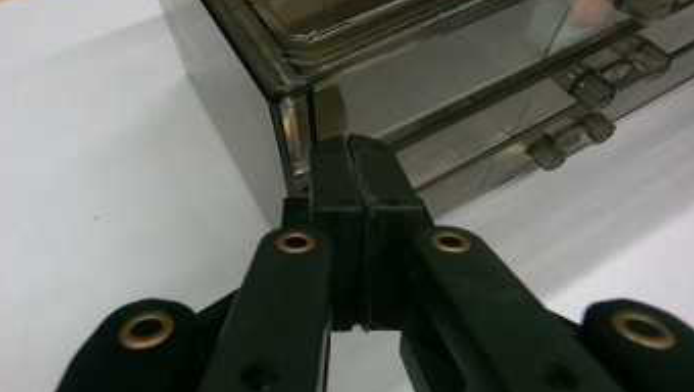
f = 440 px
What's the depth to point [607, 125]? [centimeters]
Maybe 17.9cm.
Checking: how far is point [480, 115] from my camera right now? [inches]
That's 5.2in.
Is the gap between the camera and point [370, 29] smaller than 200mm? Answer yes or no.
Yes.
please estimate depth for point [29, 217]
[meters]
Approximately 0.182m.
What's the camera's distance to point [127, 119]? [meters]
About 0.209m.
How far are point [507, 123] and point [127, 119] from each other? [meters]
Just about 0.172m.
